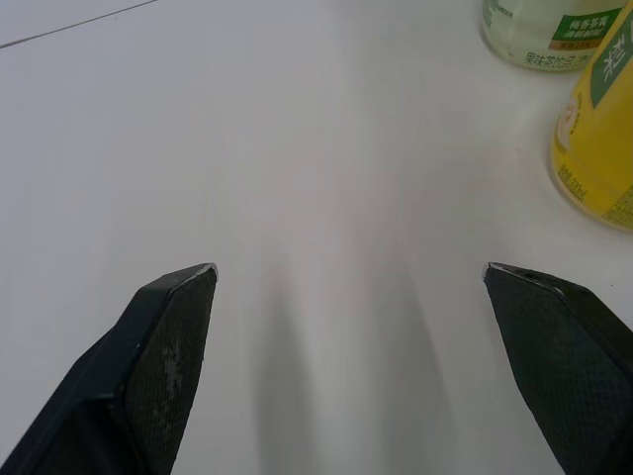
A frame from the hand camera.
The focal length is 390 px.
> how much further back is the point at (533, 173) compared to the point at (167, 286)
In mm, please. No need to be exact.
approx. 72 millimeters
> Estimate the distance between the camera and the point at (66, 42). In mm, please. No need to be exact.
approx. 232 millimeters
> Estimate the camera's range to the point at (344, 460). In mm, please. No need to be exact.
approx. 120 millimeters
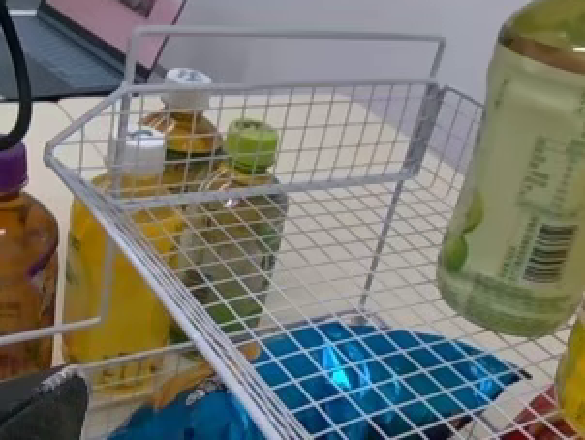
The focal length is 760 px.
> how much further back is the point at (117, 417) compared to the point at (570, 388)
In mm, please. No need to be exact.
approx. 147 millimeters
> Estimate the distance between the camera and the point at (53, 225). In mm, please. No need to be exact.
approx. 373 millimeters
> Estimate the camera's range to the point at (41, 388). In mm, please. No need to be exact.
approx. 84 millimeters
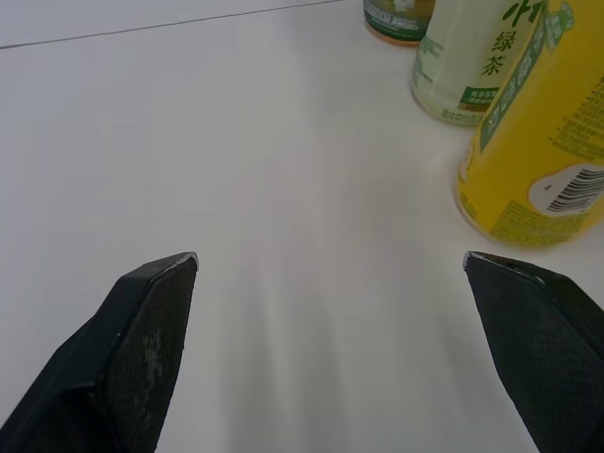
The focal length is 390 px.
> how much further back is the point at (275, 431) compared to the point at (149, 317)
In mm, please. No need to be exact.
approx. 74 millimeters
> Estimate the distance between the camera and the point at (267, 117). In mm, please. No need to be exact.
approx. 223 millimeters
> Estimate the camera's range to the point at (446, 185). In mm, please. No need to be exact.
approx. 198 millimeters
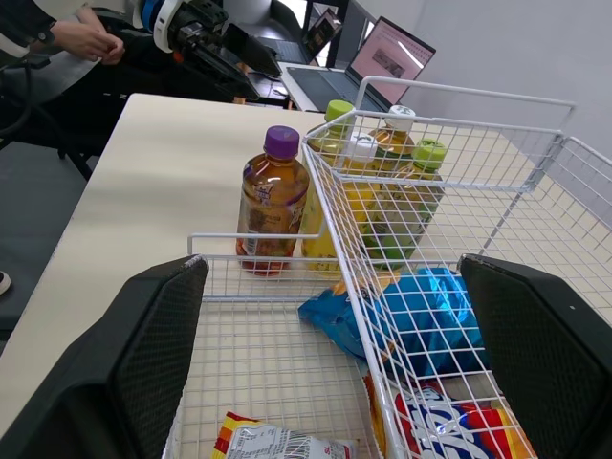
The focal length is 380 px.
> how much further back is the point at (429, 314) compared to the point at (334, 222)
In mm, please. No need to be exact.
approx. 59 millimeters
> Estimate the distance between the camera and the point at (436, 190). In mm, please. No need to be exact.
approx. 355 millimeters
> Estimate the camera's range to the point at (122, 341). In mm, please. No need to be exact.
approx. 59 millimeters
